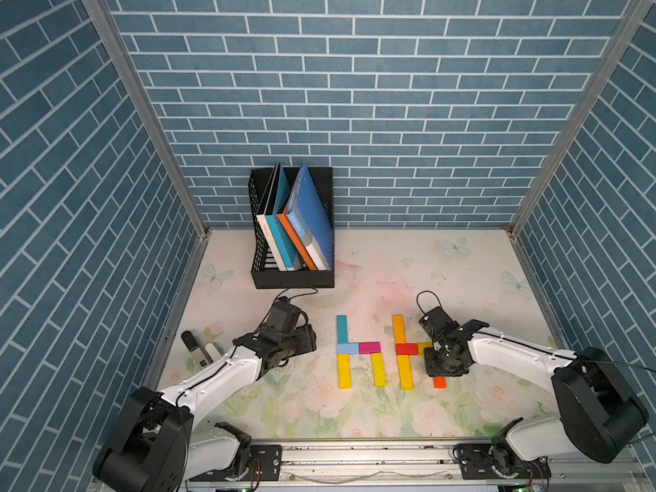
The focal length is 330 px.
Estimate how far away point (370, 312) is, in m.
1.017
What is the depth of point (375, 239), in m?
1.213
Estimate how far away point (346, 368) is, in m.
0.892
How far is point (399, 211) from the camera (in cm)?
122.0
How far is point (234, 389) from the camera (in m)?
0.557
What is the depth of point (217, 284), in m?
1.077
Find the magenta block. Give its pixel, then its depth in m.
(364, 348), 0.920 m
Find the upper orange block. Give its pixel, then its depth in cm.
(398, 325), 98.0 cm
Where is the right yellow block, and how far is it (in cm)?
(405, 369), 89.5 cm
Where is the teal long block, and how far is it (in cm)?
(342, 326), 98.1 cm
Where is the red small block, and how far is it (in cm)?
(401, 349), 93.7 cm
